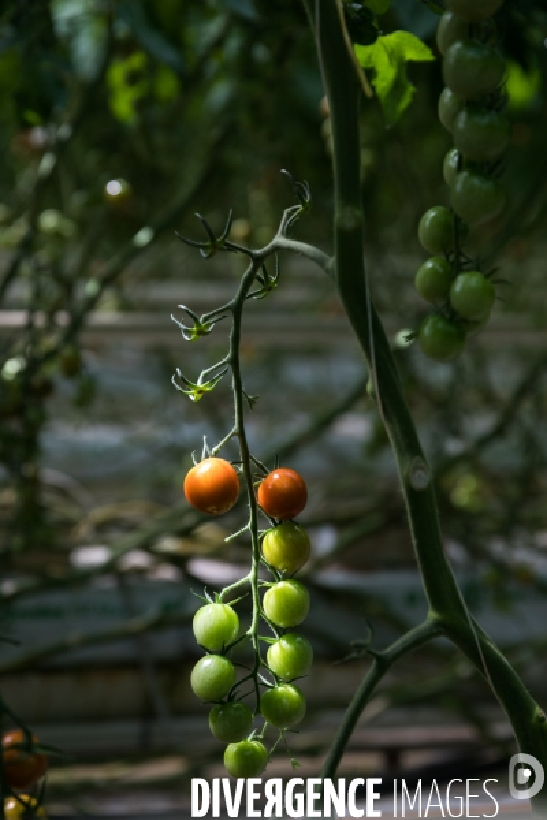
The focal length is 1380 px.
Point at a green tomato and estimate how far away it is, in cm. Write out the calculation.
Location: (472, 69)
Edges: (445, 59), (501, 79)
Size in the image = √((501 − 445)² + (79 − 59)²) = 59 px
True size ≈ 3.0 cm
Depth = focal length × true size / size in the image = 1380 × 3.0 / 59 = 70.2 cm
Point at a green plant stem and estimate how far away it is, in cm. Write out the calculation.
Location: (246, 462)
Edges: (250, 265), (259, 704)
Size in the image = √((259 − 250)² + (704 − 265)²) = 439 px
True size ≈ 21.8 cm
Depth = focal length × true size / size in the image = 1380 × 21.8 / 439 = 68.5 cm
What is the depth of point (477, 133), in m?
0.70
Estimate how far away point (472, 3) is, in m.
0.67
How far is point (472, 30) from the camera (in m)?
0.71
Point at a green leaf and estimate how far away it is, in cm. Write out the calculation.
Location: (393, 70)
Edges: (390, 126), (395, 32)
Size in the image = √((395 − 390)² + (126 − 32)²) = 94 px
True size ≈ 5.7 cm
Depth = focal length × true size / size in the image = 1380 × 5.7 / 94 = 83.7 cm
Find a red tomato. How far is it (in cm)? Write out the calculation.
Location: (212, 487)
Edges: (208, 514), (219, 458)
Size in the image = √((219 − 208)² + (514 − 458)²) = 57 px
True size ≈ 2.9 cm
Depth = focal length × true size / size in the image = 1380 × 2.9 / 57 = 70.2 cm
